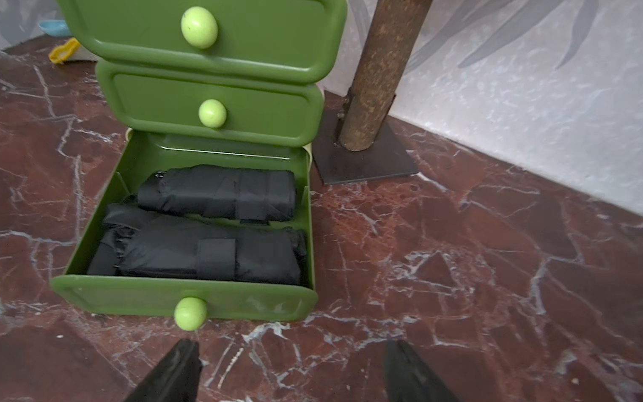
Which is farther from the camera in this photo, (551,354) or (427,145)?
(427,145)

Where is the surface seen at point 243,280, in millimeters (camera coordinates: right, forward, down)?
(-64, 229, 60)

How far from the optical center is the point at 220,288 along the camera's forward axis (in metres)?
0.204

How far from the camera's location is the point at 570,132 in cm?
46.0

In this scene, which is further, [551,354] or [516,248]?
[516,248]

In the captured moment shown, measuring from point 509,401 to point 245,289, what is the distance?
25.0 cm

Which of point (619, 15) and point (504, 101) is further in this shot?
point (504, 101)

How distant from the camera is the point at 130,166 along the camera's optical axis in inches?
11.02

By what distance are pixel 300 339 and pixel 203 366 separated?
3.31 inches

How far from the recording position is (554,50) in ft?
1.329

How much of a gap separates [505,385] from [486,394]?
2.2cm

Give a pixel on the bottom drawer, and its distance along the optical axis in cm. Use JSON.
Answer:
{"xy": [245, 301], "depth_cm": 22.3}

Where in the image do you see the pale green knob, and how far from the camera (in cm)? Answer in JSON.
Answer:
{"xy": [191, 314], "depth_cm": 21.0}

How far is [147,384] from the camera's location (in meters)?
0.069

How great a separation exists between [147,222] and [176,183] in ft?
0.161

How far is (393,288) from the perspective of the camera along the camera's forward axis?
1.024 ft

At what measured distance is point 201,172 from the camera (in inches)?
10.79

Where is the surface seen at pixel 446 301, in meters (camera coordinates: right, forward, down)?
(0.127, 0.317, 0.097)

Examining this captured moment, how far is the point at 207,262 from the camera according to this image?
0.222 meters
